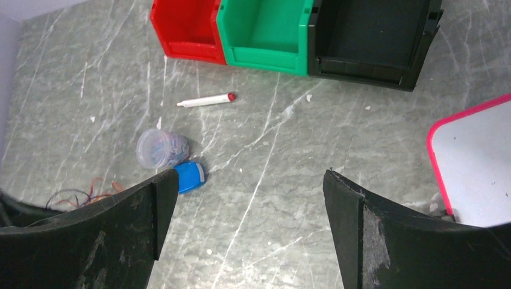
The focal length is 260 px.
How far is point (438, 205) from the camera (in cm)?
28.5
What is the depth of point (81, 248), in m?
0.070
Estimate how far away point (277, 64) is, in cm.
34.1
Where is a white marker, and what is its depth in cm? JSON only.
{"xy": [226, 97], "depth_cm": 39.5}
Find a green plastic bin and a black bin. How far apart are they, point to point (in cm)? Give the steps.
Green plastic bin: at (261, 24), depth: about 39.5 cm
Black bin: at (371, 35), depth: about 33.2 cm
Offset in the image plane: about 14.6 cm
Depth offset = 39.5 - 33.2 = 6.3 cm
Total distance = sqrt(offset in the image plane^2 + depth offset^2) = sqrt(14.6^2 + 6.3^2) = 15.9 cm
